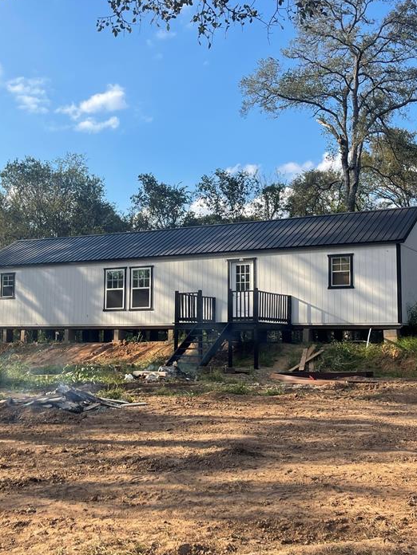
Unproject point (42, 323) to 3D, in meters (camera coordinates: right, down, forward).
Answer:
(-6.61, 1.83, 24.34)

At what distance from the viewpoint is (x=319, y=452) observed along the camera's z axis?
20.6 ft

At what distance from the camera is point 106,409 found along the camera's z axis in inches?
370

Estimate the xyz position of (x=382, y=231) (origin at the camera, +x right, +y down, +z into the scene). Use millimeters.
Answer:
(5303, -1402, 18716)

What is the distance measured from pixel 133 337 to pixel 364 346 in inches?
349

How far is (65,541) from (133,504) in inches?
31.9

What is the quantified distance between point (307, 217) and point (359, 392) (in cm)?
1066

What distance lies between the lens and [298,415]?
29.1ft

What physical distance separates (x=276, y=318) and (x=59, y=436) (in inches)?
489

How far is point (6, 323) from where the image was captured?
25.3 m

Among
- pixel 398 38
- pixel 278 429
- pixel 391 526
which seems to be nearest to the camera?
pixel 391 526

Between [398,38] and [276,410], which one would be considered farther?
[398,38]

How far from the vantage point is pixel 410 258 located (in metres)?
19.4

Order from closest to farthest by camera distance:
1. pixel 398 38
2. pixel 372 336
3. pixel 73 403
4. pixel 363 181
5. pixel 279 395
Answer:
pixel 73 403 → pixel 279 395 → pixel 372 336 → pixel 398 38 → pixel 363 181

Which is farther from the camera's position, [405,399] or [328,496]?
[405,399]

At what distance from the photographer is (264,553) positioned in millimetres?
3637

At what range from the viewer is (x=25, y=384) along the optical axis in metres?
12.7

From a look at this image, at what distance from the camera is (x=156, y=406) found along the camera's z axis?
9774 mm

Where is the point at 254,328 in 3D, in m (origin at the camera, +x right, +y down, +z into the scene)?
(1.32, 1.48, 17.57)

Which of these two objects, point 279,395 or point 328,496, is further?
point 279,395

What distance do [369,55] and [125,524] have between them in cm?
3112

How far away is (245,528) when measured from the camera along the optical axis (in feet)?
13.3

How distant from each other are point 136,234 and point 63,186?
63.8ft
